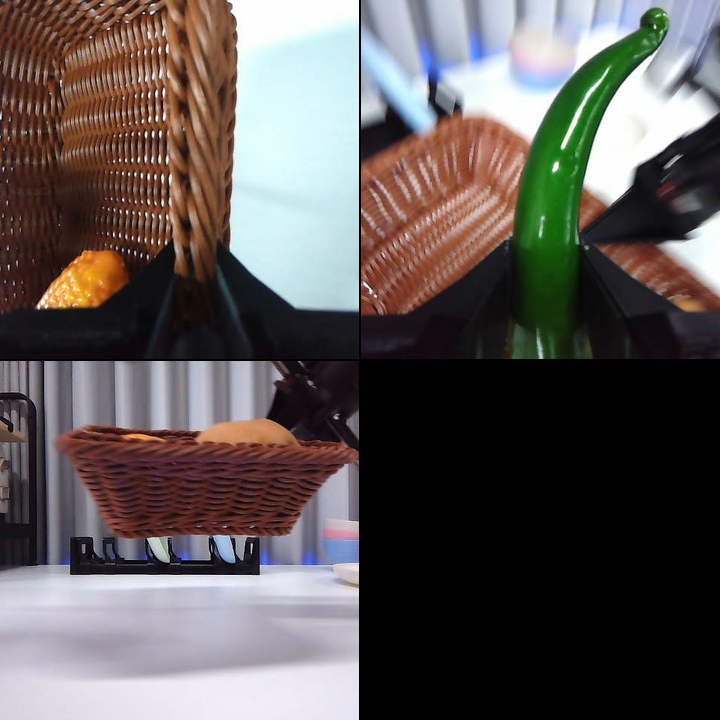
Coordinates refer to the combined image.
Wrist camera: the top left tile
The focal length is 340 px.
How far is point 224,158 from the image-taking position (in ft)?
0.360

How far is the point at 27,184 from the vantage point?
0.791ft

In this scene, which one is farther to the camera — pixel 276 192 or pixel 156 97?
pixel 276 192

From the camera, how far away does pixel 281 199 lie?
292mm

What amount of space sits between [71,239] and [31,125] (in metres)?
0.084

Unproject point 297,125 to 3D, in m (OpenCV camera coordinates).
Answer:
(0.105, -0.049, 0.297)

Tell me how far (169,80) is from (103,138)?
0.122m

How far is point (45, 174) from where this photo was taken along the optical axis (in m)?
0.248

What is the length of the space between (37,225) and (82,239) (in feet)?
0.123

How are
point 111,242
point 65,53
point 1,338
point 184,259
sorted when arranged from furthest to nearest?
point 65,53, point 111,242, point 184,259, point 1,338

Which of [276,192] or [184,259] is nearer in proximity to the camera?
[184,259]

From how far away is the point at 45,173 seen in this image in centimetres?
24.8

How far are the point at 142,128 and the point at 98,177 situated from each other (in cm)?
5.0

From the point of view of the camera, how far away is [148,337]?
0.069m

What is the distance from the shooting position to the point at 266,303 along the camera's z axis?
0.270ft

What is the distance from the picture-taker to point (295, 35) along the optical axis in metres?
0.316

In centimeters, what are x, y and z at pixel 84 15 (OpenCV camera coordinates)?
(-5.9, -10.2, 21.3)
